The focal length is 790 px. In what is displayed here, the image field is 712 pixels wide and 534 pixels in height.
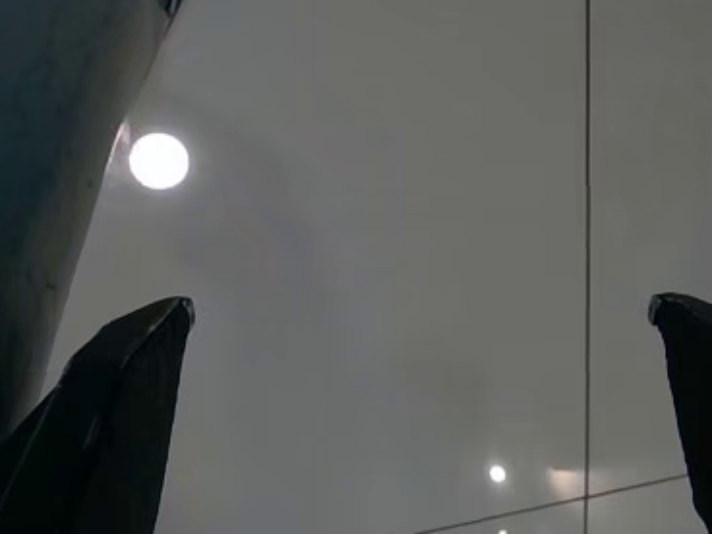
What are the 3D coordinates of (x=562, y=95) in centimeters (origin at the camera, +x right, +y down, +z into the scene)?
(16.3, -13.6, 61.7)

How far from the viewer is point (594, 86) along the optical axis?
0.620 m

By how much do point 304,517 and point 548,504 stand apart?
25.4cm

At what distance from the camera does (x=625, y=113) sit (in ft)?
2.088

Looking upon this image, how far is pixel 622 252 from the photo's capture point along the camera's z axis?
2.289ft

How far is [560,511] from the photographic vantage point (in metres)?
0.846

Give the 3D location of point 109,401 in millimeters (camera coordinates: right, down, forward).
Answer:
(-24, 13, 79)

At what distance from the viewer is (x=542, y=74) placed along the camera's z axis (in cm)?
60.6

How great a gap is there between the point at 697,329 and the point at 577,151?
0.564 m

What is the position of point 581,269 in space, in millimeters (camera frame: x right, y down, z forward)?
(199, 2, 701)

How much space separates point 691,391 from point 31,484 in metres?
0.081

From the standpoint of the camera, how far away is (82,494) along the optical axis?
7.2 cm

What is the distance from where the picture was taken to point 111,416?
0.078 m

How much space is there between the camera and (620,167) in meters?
0.658

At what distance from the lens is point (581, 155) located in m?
0.645
